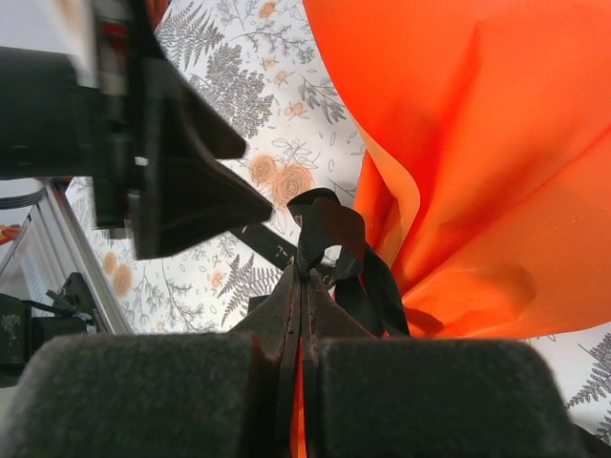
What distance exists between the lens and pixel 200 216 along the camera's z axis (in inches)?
7.98

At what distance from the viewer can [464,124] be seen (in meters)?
0.22

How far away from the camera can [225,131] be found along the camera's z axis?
0.840 feet

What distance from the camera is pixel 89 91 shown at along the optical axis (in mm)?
147

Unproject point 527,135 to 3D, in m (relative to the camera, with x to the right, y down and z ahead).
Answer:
(0.119, -0.049, 0.201)

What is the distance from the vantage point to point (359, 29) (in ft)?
0.69

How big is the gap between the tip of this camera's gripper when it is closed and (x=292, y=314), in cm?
5.5

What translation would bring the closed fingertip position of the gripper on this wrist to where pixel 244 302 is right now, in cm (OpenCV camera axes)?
(-5.7, 5.2, 20.5)

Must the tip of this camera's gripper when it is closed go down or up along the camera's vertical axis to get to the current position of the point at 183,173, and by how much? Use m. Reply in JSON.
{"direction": "up", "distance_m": 0.044}

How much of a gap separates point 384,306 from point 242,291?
18.7cm

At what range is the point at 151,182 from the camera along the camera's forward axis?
0.535ft

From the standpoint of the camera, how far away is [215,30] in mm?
457

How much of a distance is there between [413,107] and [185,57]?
1.182 feet

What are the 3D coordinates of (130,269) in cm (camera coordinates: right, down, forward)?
(-21.9, 5.2, 46.2)

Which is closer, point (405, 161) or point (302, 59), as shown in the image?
point (405, 161)

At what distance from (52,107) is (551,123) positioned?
0.774 feet

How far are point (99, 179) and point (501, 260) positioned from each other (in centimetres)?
19.3

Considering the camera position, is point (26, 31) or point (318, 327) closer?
point (318, 327)

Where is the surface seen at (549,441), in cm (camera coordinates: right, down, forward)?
(1.9, 1.7, 2.9)

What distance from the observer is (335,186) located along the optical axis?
323mm

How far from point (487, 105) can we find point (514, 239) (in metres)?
0.08

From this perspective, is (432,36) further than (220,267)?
No

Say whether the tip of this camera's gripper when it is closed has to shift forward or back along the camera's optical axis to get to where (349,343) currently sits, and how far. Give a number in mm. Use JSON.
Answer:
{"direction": "back", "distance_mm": 115}

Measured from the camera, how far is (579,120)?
189 mm

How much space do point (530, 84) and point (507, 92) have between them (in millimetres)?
11

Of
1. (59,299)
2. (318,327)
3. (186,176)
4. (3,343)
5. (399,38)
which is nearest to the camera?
(318,327)

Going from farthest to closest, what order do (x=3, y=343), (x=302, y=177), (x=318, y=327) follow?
(x=3, y=343) → (x=302, y=177) → (x=318, y=327)
